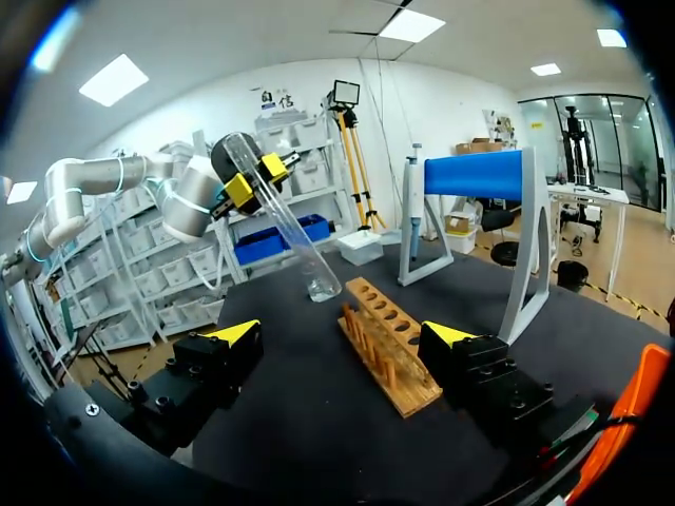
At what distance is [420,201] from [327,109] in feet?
5.408

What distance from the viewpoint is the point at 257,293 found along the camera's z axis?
652 millimetres

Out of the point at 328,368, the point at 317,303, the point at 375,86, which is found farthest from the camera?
the point at 375,86

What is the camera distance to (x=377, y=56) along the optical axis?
7.141 ft

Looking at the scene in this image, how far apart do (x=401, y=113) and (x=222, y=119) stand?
2249 mm

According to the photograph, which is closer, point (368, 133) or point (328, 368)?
point (328, 368)

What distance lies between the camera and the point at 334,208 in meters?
2.536

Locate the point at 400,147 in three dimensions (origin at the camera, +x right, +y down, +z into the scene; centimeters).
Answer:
(75.7, -129.1, 262.8)

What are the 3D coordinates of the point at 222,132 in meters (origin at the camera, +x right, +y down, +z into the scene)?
(-1.307, -1.241, 1.937)

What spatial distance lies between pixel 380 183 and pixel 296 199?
123.8 centimetres

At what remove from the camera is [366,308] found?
12.52 inches

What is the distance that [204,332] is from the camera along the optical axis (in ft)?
5.804

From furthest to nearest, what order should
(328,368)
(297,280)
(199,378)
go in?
(297,280), (328,368), (199,378)

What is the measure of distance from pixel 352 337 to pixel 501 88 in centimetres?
591.9

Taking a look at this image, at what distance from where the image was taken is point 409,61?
2369mm

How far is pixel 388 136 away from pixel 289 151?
1438 mm

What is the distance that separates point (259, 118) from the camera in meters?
2.027

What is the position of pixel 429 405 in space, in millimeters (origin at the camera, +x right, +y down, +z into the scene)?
(108, 196, 206)

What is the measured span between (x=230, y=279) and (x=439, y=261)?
204.1cm

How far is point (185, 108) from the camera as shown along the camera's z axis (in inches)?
66.84

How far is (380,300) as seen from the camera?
32.1cm

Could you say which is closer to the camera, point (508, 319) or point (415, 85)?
point (508, 319)

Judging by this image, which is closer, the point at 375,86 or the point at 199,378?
the point at 199,378
